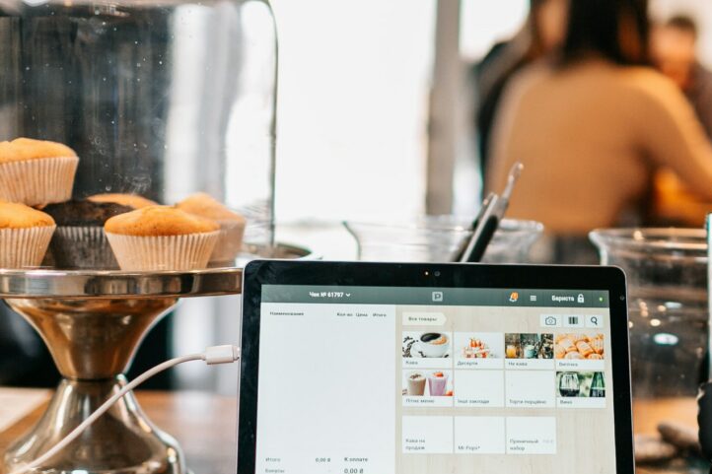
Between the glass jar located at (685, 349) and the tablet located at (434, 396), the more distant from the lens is the glass jar.
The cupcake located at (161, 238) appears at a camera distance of 0.988 m.
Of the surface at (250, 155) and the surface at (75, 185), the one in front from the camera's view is the surface at (75, 185).
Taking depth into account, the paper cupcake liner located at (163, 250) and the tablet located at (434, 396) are 0.221 m apart.
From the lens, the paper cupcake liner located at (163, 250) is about 0.991 m away.
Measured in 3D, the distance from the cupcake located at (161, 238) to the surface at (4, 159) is 0.123 m.
